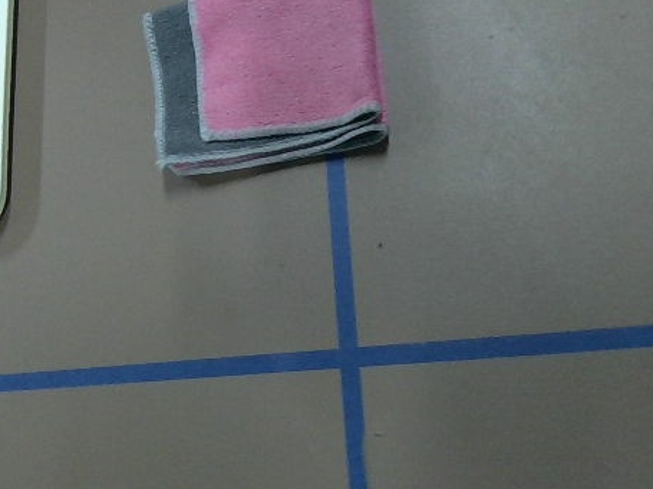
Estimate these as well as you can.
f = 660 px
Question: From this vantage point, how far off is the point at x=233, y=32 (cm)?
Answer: About 38.6 cm.

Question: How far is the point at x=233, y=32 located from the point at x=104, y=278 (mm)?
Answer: Roughly 163 mm.

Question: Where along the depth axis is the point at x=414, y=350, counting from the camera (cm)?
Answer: Close to 33.3 cm.

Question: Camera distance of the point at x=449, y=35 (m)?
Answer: 0.374 m, roughly.

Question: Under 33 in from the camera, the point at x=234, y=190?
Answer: Yes.

